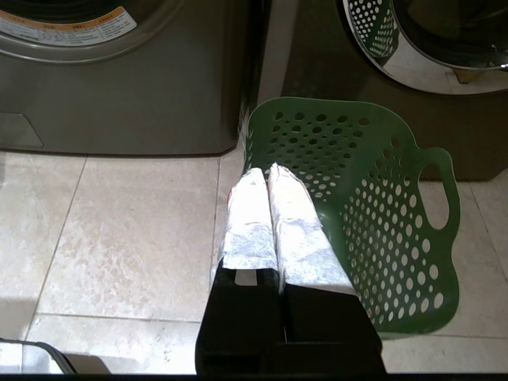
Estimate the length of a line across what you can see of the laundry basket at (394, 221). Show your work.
True size ≈ 38.1 cm
Edge pixels: (291, 97), (459, 298)
Size in pixels = √((459 − 291)² + (298 − 97)²) = 262 px
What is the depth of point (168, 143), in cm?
81.9
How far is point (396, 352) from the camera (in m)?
0.66
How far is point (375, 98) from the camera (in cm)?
65.2
